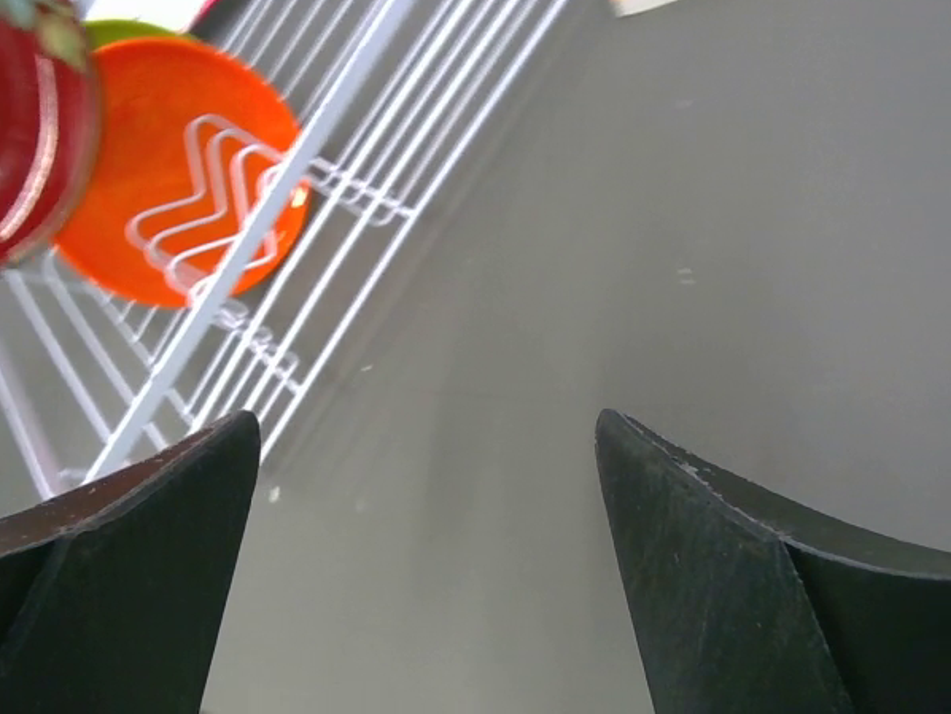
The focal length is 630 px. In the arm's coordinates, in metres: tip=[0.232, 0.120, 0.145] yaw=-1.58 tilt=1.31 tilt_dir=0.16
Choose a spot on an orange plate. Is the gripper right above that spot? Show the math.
Orange plate: at (161, 81)
Where the gripper would land: (601, 492)
Gap right in the image ≈ -0.181 m
Gap up in the image ≈ 0.213 m
Image right, in the arm's axes = (cos(yaw), sin(yaw)) = (cos(-1.58), sin(-1.58)) = (-0.009, -1.000)
Image up, in the arm's axes = (-sin(yaw), cos(yaw)) = (1.000, -0.009)
Move = gap right · image right + gap up · image up = -0.181 · (-0.009, -1.000) + 0.213 · (1.000, -0.009) = (0.215, 0.179) m
Target = tip + move = (0.232, 0.120) + (0.215, 0.179) = (0.447, 0.299) m
Length of the move = √(0.215² + 0.179²) = 0.280 m
Lined up (within 0.02 m)? 0.280 ≥ 0.02, so no
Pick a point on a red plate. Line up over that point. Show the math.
Red plate: at (16, 93)
Where the gripper would land: (601, 492)
Gap right in the image ≈ -0.132 m
Gap up in the image ≈ 0.121 m
Image right, in the arm's axes = (cos(yaw), sin(yaw)) = (cos(-1.58), sin(-1.58)) = (-0.009, -1.000)
Image up, in the arm's axes = (-sin(yaw), cos(yaw)) = (1.000, -0.009)
Move = gap right · image right + gap up · image up = -0.132 · (-0.009, -1.000) + 0.121 · (1.000, -0.009) = (0.122, 0.131) m
Target = tip + move = (0.232, 0.120) + (0.122, 0.131) = (0.354, 0.251) m
Length of the move = √(0.122² + 0.131²) = 0.179 m
Lined up to begin with (within 0.02 m)? 0.179 ≥ 0.02, so no
